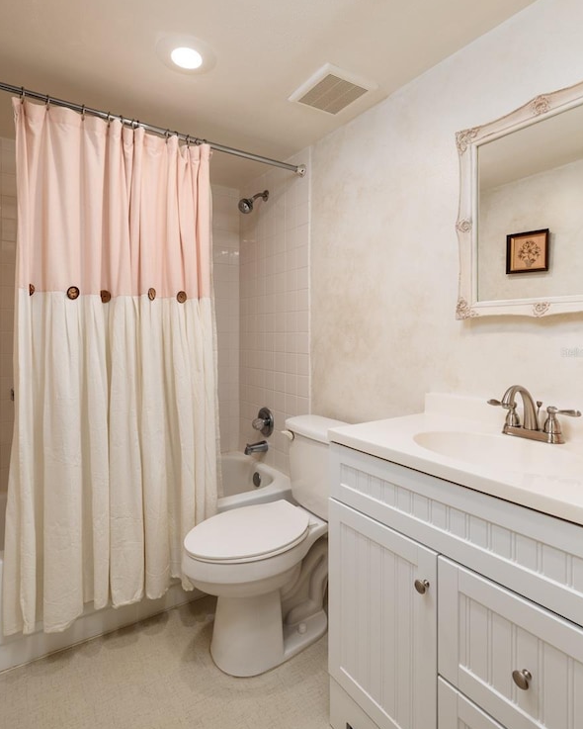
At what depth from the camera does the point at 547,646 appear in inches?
29.3

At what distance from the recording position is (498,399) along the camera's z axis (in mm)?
1305

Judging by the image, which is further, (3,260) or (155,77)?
(3,260)

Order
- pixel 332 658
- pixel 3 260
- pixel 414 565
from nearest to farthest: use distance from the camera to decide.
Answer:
pixel 414 565, pixel 332 658, pixel 3 260

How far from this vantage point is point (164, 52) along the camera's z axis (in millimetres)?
1364

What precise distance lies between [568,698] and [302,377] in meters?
1.60

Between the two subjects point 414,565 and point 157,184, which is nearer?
point 414,565

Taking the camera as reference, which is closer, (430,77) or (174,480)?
(430,77)

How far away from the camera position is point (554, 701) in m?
0.74

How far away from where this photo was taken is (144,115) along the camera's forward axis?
5.90 ft

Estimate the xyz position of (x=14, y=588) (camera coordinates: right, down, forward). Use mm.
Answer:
(-984, 790, 1463)

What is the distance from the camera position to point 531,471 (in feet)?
3.60

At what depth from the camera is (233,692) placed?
1.41 meters

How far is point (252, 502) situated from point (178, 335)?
862 millimetres

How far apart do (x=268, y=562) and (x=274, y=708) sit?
451 mm

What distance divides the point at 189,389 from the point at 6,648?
1120 millimetres

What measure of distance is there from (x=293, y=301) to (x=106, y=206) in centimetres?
102

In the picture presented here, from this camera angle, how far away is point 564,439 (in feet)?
3.71

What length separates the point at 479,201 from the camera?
4.33 ft

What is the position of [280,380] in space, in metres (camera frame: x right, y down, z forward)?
(-0.07, 0.09, 2.38)

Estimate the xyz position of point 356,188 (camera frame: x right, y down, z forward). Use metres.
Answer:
(0.29, -0.80, 1.80)

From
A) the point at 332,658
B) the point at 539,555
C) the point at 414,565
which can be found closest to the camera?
the point at 539,555

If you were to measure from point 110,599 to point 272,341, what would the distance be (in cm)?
147
